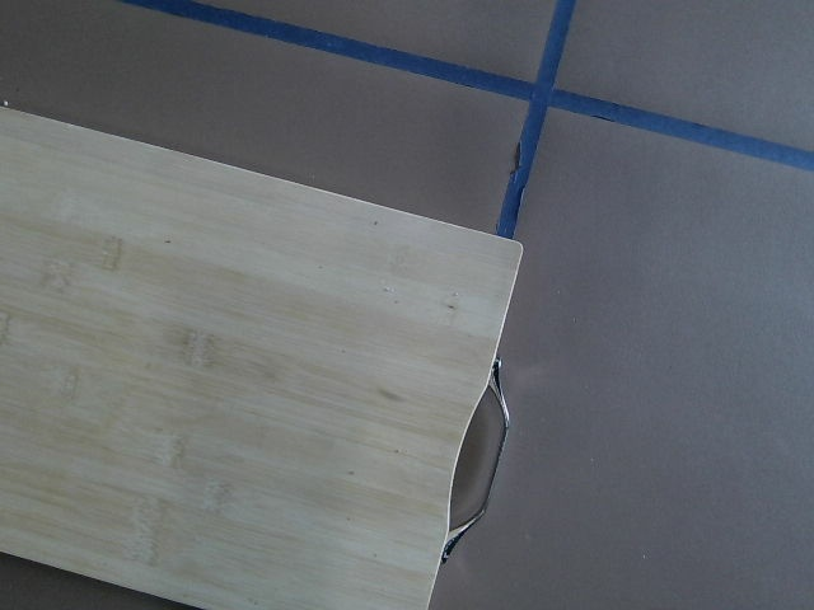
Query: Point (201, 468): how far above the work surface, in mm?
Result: around 19 mm
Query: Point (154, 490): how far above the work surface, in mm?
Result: around 19 mm
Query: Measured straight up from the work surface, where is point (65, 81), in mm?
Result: around 0 mm
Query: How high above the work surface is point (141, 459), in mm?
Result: around 19 mm
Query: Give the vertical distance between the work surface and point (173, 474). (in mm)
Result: around 19 mm
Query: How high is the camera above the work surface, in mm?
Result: around 334 mm
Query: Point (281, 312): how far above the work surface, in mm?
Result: around 16 mm
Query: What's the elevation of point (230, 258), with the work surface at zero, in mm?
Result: around 16 mm
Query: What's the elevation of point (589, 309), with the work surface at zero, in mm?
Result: around 0 mm
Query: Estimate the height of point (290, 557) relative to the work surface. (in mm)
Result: around 18 mm
